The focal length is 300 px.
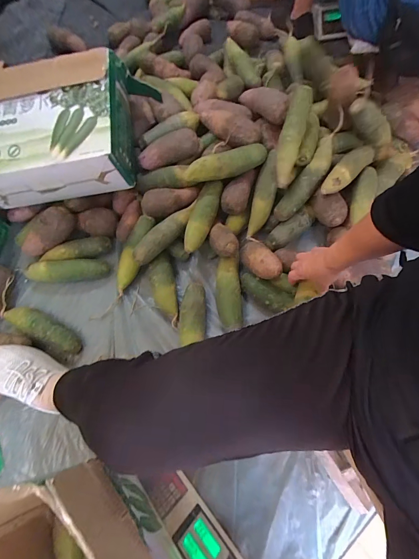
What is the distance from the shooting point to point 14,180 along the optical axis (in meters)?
0.644

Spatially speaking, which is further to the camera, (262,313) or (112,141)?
(262,313)

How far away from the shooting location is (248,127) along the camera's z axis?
737 millimetres

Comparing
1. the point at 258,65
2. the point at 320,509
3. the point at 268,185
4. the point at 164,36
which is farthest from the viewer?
the point at 164,36

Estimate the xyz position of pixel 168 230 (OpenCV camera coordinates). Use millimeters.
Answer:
(-97, -116, 700)

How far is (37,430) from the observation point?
0.625m

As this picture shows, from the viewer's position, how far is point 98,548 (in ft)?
0.850

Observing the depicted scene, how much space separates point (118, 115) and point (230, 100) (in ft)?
1.054

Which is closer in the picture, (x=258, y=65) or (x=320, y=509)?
(x=320, y=509)

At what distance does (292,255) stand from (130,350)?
0.440m

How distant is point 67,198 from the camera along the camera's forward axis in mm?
742

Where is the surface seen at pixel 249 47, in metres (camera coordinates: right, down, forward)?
(0.163, -0.947, 1.214)

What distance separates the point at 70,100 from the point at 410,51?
86.7cm

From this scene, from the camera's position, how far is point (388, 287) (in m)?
0.383

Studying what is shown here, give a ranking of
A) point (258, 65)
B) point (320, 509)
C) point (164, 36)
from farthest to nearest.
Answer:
point (164, 36) > point (258, 65) > point (320, 509)

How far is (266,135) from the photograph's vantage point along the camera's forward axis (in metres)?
0.764

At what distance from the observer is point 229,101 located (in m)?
0.807

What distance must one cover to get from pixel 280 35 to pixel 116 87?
0.905m

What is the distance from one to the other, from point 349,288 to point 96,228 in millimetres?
626

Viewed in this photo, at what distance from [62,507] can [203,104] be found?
872 millimetres

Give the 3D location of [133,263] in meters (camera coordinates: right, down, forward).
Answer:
(-0.185, -0.039, 0.721)

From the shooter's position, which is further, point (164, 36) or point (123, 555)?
point (164, 36)

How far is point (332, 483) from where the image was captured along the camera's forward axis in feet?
1.910
